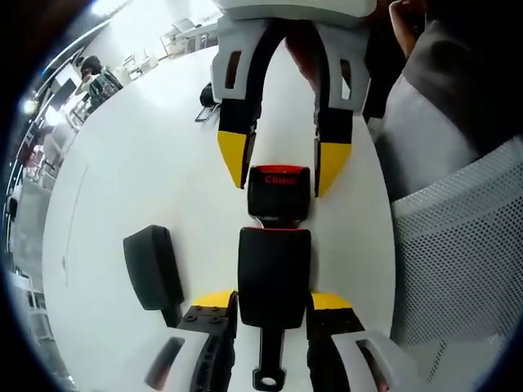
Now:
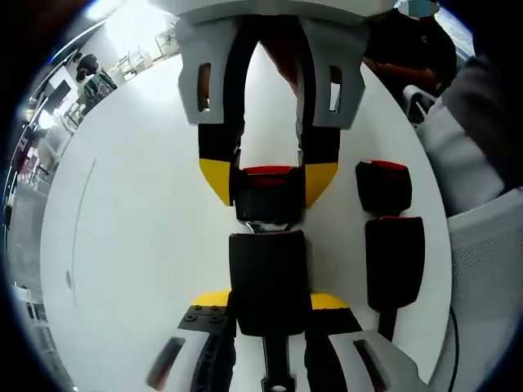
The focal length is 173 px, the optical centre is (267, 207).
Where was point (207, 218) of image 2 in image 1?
[141, 215]
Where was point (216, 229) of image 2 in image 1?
[144, 223]
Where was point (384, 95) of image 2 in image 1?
hidden
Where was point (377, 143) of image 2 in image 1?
[298, 144]
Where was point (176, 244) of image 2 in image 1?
[124, 233]
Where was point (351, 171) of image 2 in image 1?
hidden
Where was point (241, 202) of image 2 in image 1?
moved
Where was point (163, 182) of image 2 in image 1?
[123, 186]
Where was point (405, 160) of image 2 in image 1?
hidden
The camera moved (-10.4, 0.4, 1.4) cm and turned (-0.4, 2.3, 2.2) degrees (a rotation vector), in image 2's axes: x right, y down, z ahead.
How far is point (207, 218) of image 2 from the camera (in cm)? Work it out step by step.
Match in image 1: (141, 215)
Lens distortion: too large to triangulate
Depth ≈ 14.6 cm
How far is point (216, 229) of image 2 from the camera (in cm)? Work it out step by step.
Match in image 1: (144, 223)
Lens distortion: too large to triangulate
Depth ≈ 14.3 cm
